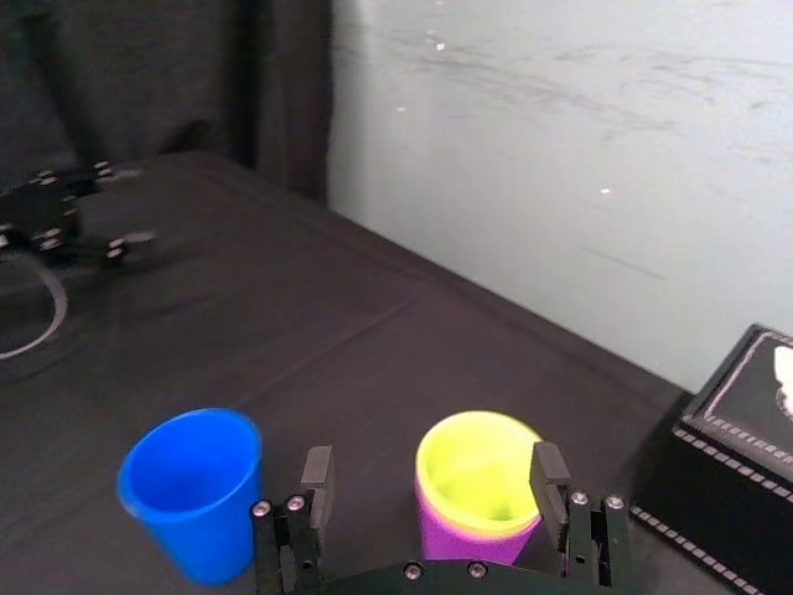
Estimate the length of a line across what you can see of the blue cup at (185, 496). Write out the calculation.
Actual size ≈ 6.5 cm
Edge pixels: (118, 496), (260, 496)
Apparent size = 260 - 118 = 142 px
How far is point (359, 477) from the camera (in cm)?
32.9
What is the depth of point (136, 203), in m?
0.664
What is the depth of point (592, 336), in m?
0.753
